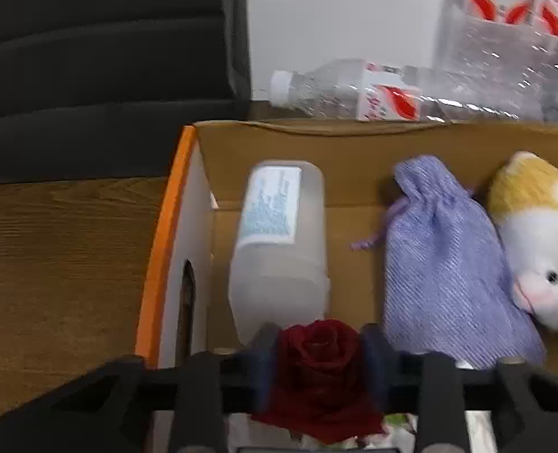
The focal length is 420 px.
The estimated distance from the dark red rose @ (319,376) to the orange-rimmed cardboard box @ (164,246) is 8.7cm.
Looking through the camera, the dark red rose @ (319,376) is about 13.3cm away.
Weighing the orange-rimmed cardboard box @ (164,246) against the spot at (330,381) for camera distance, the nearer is the spot at (330,381).
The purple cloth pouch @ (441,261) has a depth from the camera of 20.3cm.
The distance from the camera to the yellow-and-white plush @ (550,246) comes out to 19.9cm.
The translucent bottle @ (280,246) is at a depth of 18.4cm.
